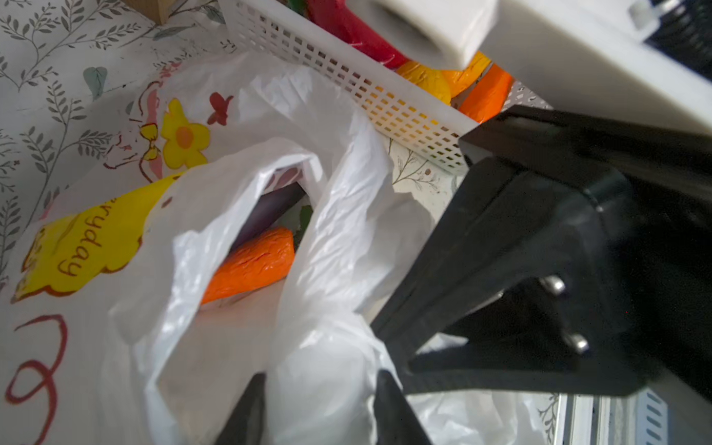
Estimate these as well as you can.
What's the camera's distance to the surface at x=383, y=168?
Its depth is about 134 mm.
How far is the surface at x=442, y=228 from where the picture was taken?
Estimated at 116 mm.
What depth does the camera see the surface at x=397, y=124 at?
About 322 mm.
How far from the surface at x=461, y=312 is the surface at x=442, y=228?
The distance is about 25 mm.
From this vantage point, how far off is the surface at x=461, y=312?
Estimated at 105 mm.
Estimate the distance from the camera to the surface at x=363, y=359.
Depth: 104 mm.
How far into the scene is the surface at x=343, y=439, counting from the camera?
About 94 mm.
the depth at the surface at x=592, y=147?
103 mm from the camera.
